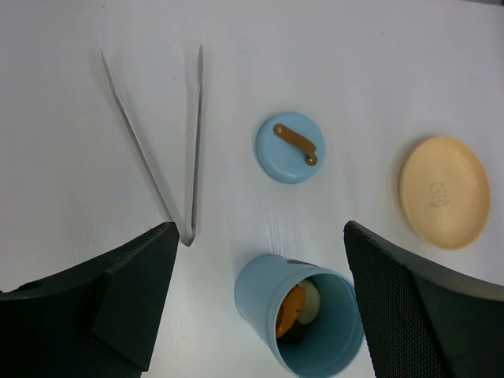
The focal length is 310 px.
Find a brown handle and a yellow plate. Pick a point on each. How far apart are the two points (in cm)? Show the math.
Brown handle: pixel (282, 131), depth ≈ 45.0 cm
Yellow plate: pixel (445, 188), depth ≈ 56.3 cm
Offset in the image plane ≈ 32.2 cm
Depth offset = 56.3 - 45.0 = 11.3 cm
Total distance = sqrt(offset in the image plane^2 + depth offset^2) = sqrt(32.2^2 + 11.3^2) = 34.1 cm
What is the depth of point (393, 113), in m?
0.550
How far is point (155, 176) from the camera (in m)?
0.417
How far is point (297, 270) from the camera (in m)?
0.320
